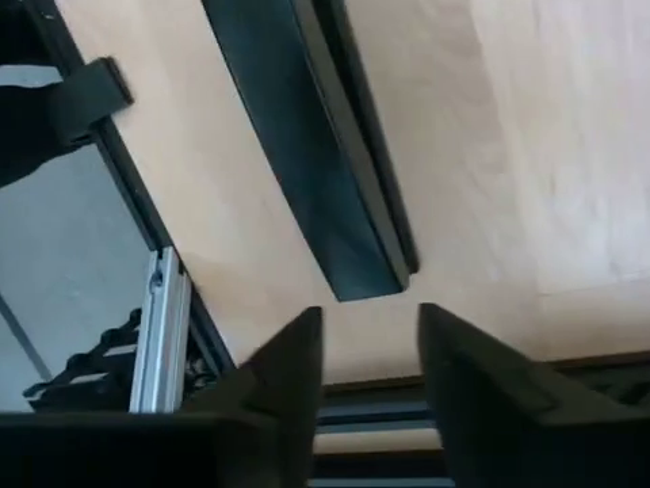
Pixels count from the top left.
Which is closer: the point at (283, 48), the point at (114, 403)?
A: the point at (114, 403) B: the point at (283, 48)
B
Which is closer: the black stapler located at (313, 149), the point at (279, 252)?
A: the point at (279, 252) B: the black stapler located at (313, 149)
B
Which is closer: the point at (321, 122), the point at (58, 244)?
A: the point at (58, 244) B: the point at (321, 122)
B
Which is closer: the point at (470, 122), the point at (313, 274)?
A: the point at (313, 274) B: the point at (470, 122)
B
distance the point at (283, 48) and the black stapler located at (313, 149)
A: 1.0 cm B: 3.4 cm C: 0.6 cm D: 1.9 cm
B
